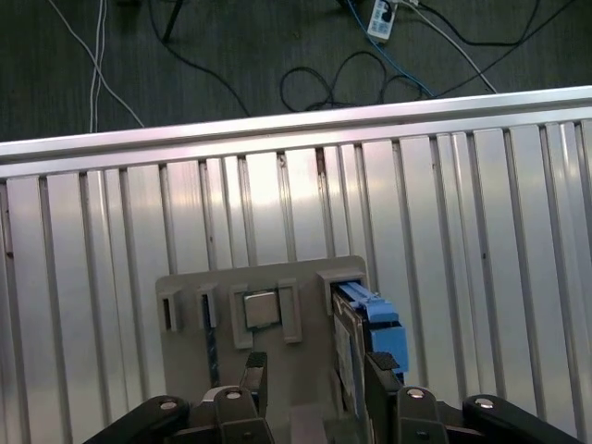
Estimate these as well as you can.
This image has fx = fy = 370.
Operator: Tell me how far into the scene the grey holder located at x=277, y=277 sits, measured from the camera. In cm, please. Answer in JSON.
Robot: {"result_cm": 36.2}
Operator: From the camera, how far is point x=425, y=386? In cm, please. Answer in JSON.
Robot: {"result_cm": 37.3}
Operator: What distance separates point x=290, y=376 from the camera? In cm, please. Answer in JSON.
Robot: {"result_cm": 36.0}
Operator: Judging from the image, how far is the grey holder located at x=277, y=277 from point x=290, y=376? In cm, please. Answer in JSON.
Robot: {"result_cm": 9.9}
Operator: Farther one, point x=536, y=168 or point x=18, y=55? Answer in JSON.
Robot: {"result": "point x=18, y=55"}
